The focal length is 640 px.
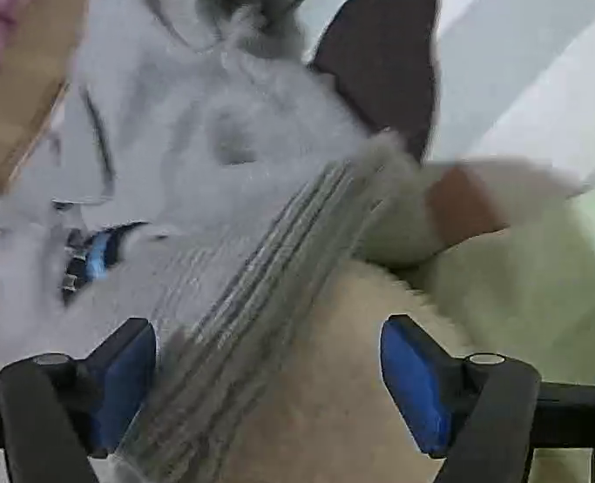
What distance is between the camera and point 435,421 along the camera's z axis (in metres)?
0.094

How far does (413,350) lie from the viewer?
11.0cm

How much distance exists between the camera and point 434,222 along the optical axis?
0.976ft

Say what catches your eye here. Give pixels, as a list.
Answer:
- ribbed hem (240, 314)
- cream fleece (327, 419)

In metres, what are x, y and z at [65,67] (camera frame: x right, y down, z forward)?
(-0.264, -0.196, 0.677)

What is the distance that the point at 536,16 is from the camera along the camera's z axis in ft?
0.922

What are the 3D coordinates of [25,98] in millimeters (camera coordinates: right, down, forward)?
(-319, -164, 690)

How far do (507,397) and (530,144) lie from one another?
0.211 meters

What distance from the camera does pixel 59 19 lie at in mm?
627

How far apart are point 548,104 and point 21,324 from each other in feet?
1.698

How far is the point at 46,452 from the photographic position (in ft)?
0.227

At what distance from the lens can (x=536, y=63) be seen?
276 millimetres

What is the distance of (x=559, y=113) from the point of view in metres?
0.262

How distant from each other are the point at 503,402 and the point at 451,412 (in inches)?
0.41
